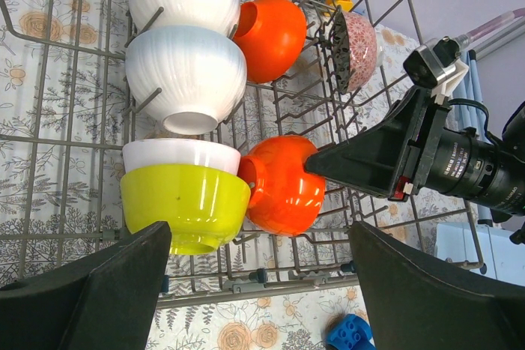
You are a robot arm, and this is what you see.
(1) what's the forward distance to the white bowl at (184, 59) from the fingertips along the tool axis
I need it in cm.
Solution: Approximately 17.2 cm.
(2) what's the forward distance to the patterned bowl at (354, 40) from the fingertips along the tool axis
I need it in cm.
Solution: Approximately 33.0 cm.
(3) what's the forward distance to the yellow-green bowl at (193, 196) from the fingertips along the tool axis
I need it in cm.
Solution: Approximately 6.6 cm.
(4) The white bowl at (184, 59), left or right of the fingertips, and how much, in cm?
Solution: 6.7 cm to the left.
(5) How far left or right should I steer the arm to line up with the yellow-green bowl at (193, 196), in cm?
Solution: 5.3 cm to the left.
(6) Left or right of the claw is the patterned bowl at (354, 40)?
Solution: Right.
